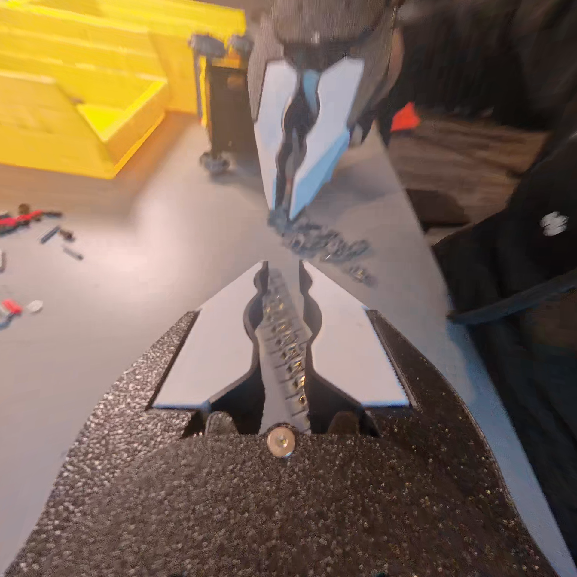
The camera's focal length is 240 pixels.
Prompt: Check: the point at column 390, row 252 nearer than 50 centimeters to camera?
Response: yes

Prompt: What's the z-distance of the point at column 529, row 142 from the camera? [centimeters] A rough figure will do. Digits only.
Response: 236

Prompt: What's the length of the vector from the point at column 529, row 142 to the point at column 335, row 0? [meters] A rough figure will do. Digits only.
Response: 3.43

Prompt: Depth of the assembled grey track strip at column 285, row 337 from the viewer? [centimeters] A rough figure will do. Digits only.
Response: 21

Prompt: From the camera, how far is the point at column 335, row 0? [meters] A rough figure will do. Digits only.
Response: 0.15

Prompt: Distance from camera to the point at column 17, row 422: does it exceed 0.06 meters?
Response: yes

